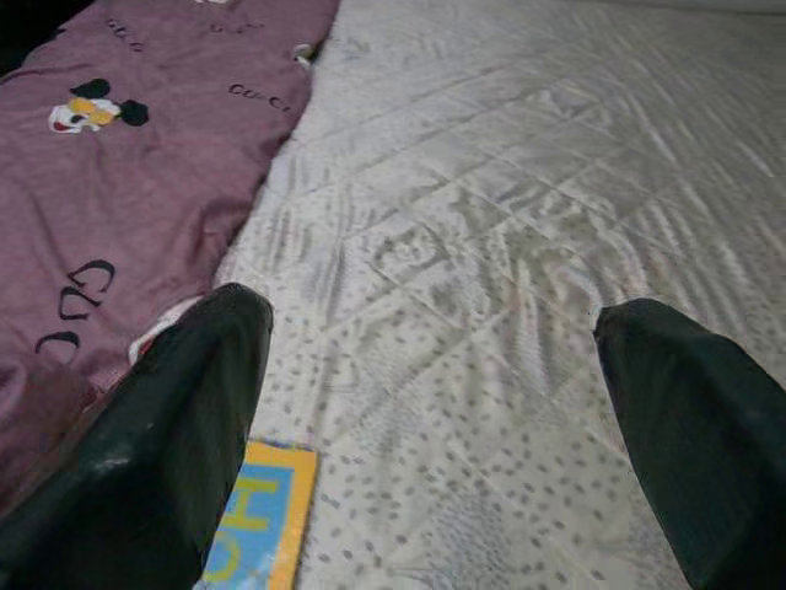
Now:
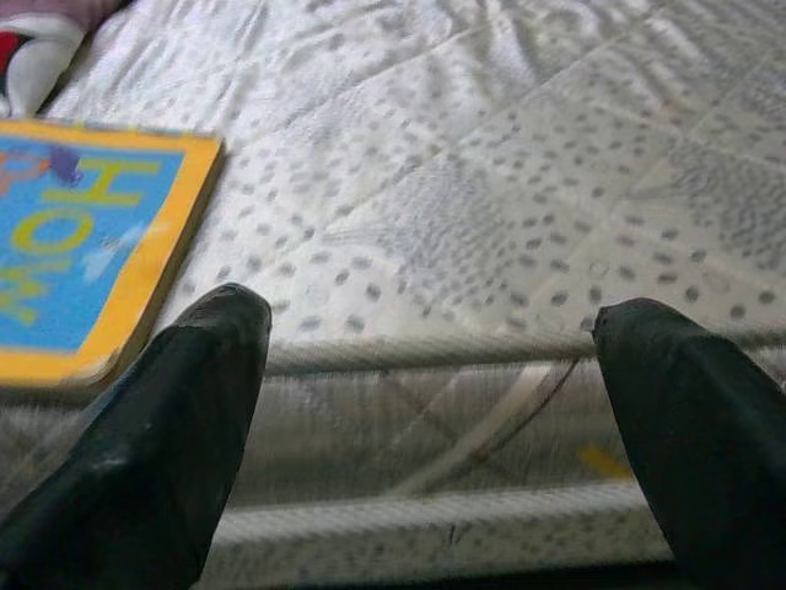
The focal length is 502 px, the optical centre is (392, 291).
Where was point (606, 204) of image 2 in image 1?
[580, 554]
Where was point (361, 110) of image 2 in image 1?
[416, 414]
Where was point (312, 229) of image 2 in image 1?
[379, 560]
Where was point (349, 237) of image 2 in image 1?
[404, 573]
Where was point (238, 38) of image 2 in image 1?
[322, 301]
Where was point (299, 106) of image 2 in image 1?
[369, 401]
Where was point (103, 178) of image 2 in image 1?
[241, 498]
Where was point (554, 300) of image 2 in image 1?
out of view
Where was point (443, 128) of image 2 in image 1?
[475, 447]
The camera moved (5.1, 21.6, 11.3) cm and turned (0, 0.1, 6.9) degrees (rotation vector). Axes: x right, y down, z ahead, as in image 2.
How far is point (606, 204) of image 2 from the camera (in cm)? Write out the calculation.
Match in image 1: (580, 554)
Lens distortion: small
With the camera's turn undone = (580, 554) rotated by (0, -0.1, -6.9) degrees = (609, 529)
Parallax in y = 529 − 204 = 325 px
Pixels from centre = 529 − 291 = 238 px
Depth = (focal length × move down − pixels from centre × move ahead) / parallax = (502 × 21.6 − 238 × 11.3) / 325 = (10843.2 − 2689.4) / 325 = 8153.8 / 325 = 25.1 cm
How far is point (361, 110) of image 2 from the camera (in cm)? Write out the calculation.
Match in image 1: (416, 414)
Lens distortion: small
With the camera's turn undone = (416, 414) rotated by (0, -0.1, -6.9) degrees = (430, 410)
Parallax in y = 410 − 110 = 300 px
Pixels from centre = 410 − 291 = 119 px
Depth = (focal length × move down − pixels from centre × move ahead) / parallax = (502 × 21.6 − 119 × 11.3) / 300 = (10843.2 − 1344.7) / 300 = 9498.5 / 300 = 31.7 cm
